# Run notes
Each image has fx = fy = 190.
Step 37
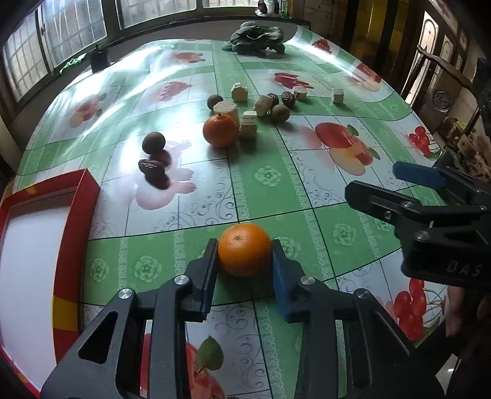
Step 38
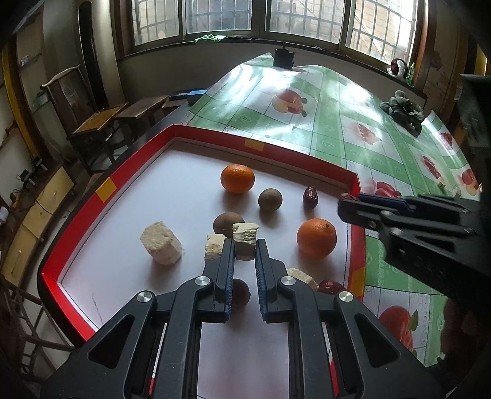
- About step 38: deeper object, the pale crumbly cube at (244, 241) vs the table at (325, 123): the table
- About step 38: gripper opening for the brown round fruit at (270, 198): 2.4 centimeters
